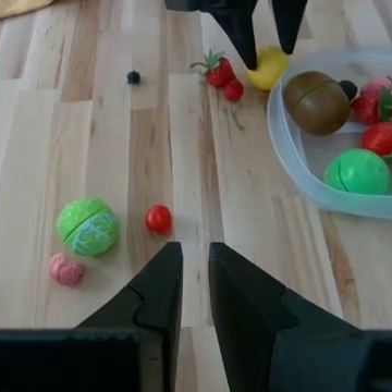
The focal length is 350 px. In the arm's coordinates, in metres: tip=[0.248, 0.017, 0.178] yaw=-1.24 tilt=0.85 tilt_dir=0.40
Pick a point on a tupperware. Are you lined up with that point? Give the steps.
Tupperware: at (296, 163)
Where the gripper would land if lowered straight down: (203, 338)
Error right in the image ≈ 0.089 m
Error up in the image ≈ 0.141 m
Image right, in the arm's axes = (cos(yaw), sin(yaw)) = (cos(-1.24), sin(-1.24)) = (0.325, -0.946)
Image up, in the arm's axes = (-sin(yaw), cos(yaw)) = (0.946, 0.325)
Move = error right × image right + error up × image up = 0.089 × (0.325, -0.946) + 0.141 × (0.946, 0.325) = (0.162, -0.038) m
Target = tip + move = (0.248, 0.017) + (0.162, -0.038) = (0.410, -0.021) m
Length of the move = √(0.162² + (-0.038)²) = 0.166 m
Lined up (within 0.02 m)? 0.166 ≥ 0.02, so no
